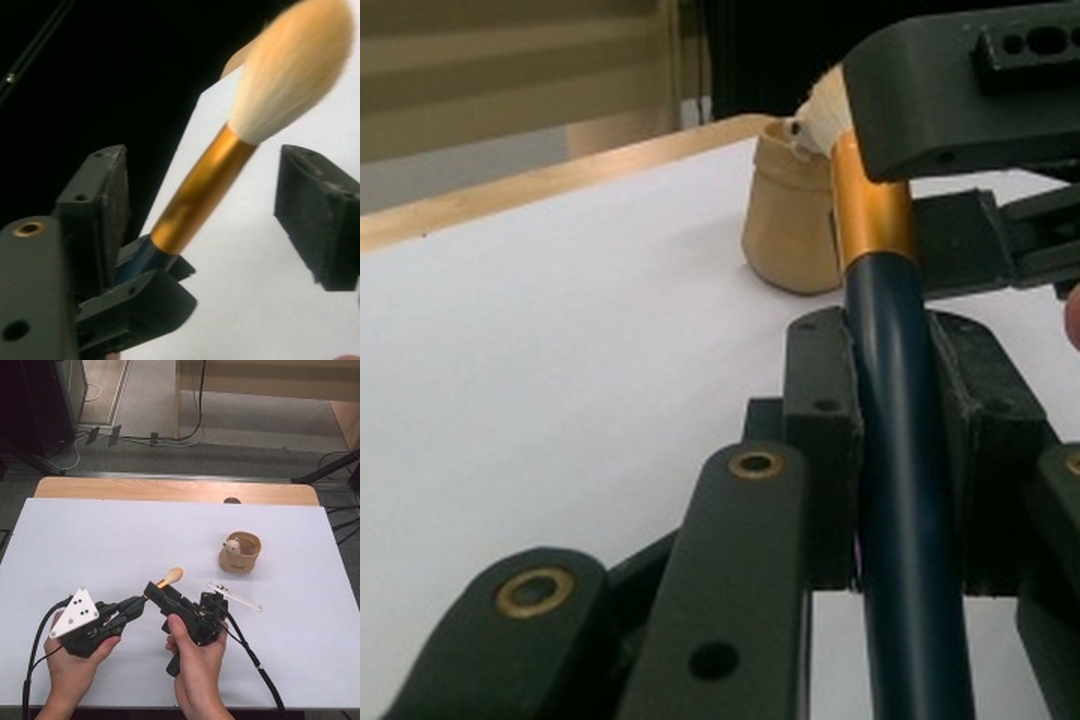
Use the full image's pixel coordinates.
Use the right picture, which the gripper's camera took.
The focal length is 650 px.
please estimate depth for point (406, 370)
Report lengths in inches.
Roughly 12.1 inches.

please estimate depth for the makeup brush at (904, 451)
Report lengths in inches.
Roughly 3.3 inches.

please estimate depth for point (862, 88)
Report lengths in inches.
Roughly 4.1 inches.

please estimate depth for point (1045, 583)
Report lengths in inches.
Roughly 2.7 inches.

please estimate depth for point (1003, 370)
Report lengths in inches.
Roughly 3.2 inches.

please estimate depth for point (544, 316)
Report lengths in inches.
Roughly 13.5 inches.

